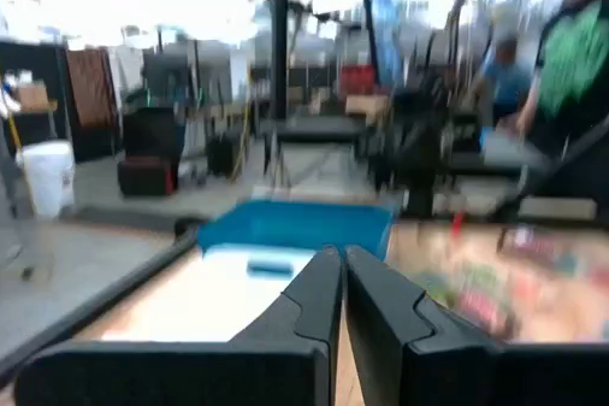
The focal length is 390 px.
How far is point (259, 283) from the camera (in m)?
0.444
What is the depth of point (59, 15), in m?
4.038
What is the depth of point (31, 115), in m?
3.881
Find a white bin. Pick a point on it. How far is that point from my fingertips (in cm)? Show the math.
Where the fingertips would meet: at (342, 260), depth ≈ 11.0 cm
White bin: at (47, 157), depth ≈ 350.3 cm
Forward = object depth - fingertip depth = 350.3 - 11.0 = 339.3 cm
Right of the fingertips ≈ -235.8 cm
Down from the fingertips ≈ -34.0 cm
Straight-line distance = sqrt(forward^2 + right^2 + down^2) = sqrt(339.3^2 + (-235.8)^2 + (-34.0)^2) = 414.6 cm
